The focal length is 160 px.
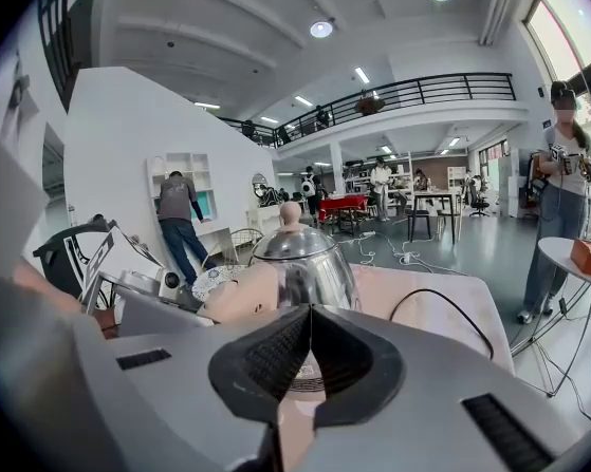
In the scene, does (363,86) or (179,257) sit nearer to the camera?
(179,257)

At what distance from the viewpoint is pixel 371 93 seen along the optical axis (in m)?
3.246

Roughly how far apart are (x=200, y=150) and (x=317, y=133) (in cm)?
335.9

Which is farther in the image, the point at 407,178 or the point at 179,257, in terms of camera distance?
the point at 407,178

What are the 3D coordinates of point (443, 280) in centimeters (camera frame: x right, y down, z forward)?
(40.1, 13.0, 32.9)

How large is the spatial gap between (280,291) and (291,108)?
809.6 centimetres

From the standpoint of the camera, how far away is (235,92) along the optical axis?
4776 mm

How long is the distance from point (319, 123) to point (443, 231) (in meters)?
4.677

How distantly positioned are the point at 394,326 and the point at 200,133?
3279 mm

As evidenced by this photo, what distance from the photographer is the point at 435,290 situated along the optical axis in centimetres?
28.2

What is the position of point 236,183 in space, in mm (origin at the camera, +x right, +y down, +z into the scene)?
(-1165, -1014, 2943)

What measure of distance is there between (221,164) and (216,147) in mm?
326

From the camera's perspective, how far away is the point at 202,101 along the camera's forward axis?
4.952 meters

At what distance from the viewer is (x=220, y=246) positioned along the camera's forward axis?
2.762m

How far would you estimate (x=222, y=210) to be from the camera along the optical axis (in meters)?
2.733

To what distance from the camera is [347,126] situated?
11.755 ft

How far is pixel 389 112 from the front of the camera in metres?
2.804

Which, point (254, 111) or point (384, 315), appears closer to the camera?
point (384, 315)

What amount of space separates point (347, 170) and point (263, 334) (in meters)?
4.898

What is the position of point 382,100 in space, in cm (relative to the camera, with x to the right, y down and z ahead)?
(222.7, -356.5, 301.7)

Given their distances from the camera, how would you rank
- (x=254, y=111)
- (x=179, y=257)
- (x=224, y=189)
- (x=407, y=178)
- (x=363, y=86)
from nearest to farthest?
(x=179, y=257), (x=224, y=189), (x=407, y=178), (x=363, y=86), (x=254, y=111)

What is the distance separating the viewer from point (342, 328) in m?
0.073

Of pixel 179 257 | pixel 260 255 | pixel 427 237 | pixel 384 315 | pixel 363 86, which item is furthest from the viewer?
pixel 363 86
